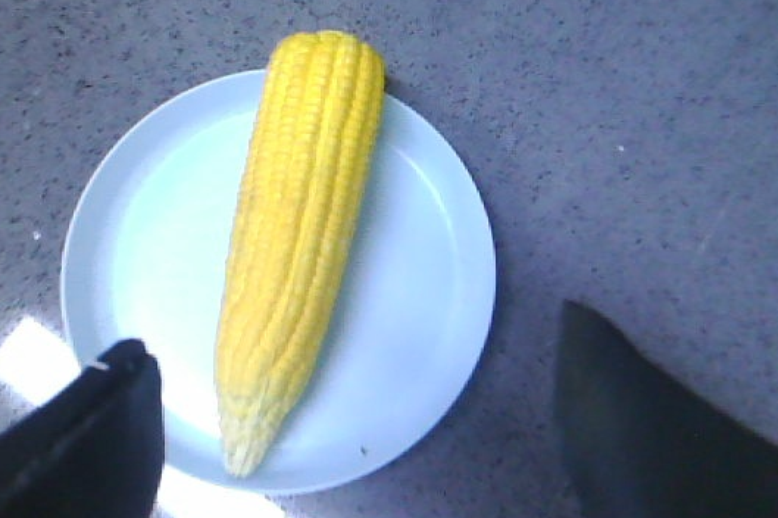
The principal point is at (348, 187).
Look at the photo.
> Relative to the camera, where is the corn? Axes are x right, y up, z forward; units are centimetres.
(-1.6, 0.5, 27.6)
